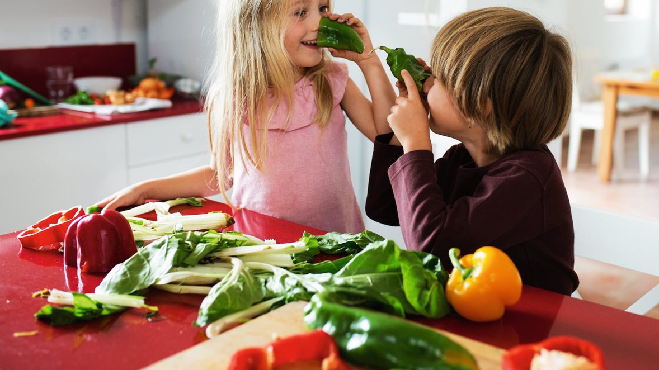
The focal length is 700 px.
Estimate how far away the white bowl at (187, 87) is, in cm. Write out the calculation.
Edge pixels: (173, 85), (201, 88)
Actual size ≈ 11.8 cm
Size in the image = √((201 - 173)² + (88 - 85)²) = 28 px
Depth = focal length · actual size / size in the image = 700 · 11.8 / 28 = 295.0 cm
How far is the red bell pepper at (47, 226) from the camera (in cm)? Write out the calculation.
Edge pixels: (22, 247), (85, 213)
Actual size ≈ 12.0 cm
Size in the image = √((85 - 22)² + (247 - 213)²) = 72 px
Depth = focal length · actual size / size in the image = 700 · 12.0 / 72 = 116.7 cm
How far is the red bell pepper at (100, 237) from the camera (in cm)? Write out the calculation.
Edge pixels: (63, 246), (136, 246)
Actual size ≈ 11.2 cm
Size in the image = 136 - 63 = 73 px
Depth = focal length · actual size / size in the image = 700 · 11.2 / 73 = 107.4 cm
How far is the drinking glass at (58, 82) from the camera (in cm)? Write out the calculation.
Edge pixels: (59, 65), (59, 102)
Actual size ≈ 15.2 cm
Size in the image = 102 - 65 = 37 px
Depth = focal length · actual size / size in the image = 700 · 15.2 / 37 = 287.6 cm
